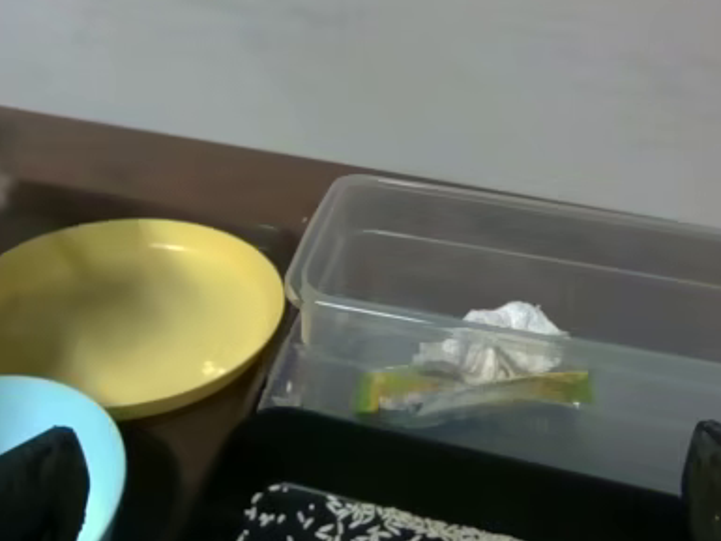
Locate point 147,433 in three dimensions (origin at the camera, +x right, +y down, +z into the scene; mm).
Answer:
(-105, 80, 303)

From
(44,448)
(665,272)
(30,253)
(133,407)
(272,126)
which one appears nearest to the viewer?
(44,448)

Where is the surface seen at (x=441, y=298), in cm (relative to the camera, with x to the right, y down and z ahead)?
(5.0, 1.7, 37.4)

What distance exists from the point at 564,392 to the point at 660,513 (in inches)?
3.05

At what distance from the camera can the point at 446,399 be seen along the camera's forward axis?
304 mm

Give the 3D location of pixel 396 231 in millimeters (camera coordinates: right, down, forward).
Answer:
(21, -23, 351)

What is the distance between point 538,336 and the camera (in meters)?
0.312

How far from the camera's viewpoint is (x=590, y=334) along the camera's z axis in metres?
0.381

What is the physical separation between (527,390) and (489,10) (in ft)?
1.181

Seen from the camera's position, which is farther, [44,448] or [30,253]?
[30,253]

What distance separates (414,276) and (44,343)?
216mm

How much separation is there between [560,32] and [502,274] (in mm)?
279

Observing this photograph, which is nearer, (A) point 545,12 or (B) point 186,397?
(B) point 186,397

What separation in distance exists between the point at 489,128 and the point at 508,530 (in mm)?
400

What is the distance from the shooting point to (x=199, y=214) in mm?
500

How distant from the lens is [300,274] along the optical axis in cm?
26.7

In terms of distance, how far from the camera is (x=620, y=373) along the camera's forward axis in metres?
0.329

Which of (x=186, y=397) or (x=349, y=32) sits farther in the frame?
(x=349, y=32)

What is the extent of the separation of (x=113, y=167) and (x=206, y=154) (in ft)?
0.295

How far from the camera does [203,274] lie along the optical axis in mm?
419

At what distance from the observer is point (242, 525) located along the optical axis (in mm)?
265

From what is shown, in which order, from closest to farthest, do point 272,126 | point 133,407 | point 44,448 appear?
point 44,448 < point 133,407 < point 272,126

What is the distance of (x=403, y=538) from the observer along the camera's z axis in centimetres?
26.6
